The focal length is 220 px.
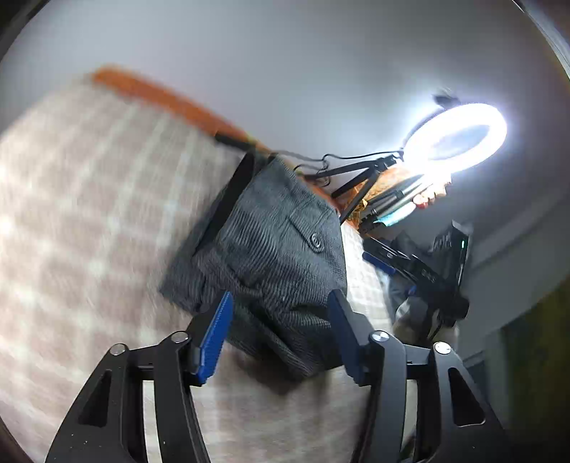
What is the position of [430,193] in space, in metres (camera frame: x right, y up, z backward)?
(0.359, 0.096, -0.452)

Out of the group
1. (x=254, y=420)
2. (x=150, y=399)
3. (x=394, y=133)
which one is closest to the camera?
(x=150, y=399)

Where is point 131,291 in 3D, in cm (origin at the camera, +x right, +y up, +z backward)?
(-11.9, -4.6, -13.6)

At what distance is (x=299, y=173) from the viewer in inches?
18.97

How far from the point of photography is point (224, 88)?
1.023 feet

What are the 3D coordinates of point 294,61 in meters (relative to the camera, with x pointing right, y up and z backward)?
(0.019, 0.283, -0.285)

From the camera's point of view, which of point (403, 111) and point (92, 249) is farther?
point (403, 111)

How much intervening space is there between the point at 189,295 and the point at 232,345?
0.069 m

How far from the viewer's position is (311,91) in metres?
0.332

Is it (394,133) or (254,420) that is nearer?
(254,420)

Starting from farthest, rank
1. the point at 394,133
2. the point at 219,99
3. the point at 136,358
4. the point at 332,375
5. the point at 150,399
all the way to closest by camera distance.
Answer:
the point at 394,133 > the point at 219,99 > the point at 332,375 > the point at 150,399 > the point at 136,358

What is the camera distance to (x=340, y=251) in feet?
1.097

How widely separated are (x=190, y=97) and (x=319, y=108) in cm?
23.7

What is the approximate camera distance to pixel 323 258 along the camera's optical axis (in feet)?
0.940

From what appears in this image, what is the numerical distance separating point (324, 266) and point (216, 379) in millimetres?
184

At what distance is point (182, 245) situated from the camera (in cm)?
19.2

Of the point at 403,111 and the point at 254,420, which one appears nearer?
the point at 254,420

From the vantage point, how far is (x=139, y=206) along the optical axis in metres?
0.174

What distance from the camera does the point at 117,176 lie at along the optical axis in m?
0.167

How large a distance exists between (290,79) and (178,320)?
0.382 meters

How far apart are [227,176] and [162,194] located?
109 millimetres

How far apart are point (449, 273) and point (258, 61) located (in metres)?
0.418

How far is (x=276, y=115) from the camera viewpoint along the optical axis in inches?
14.48
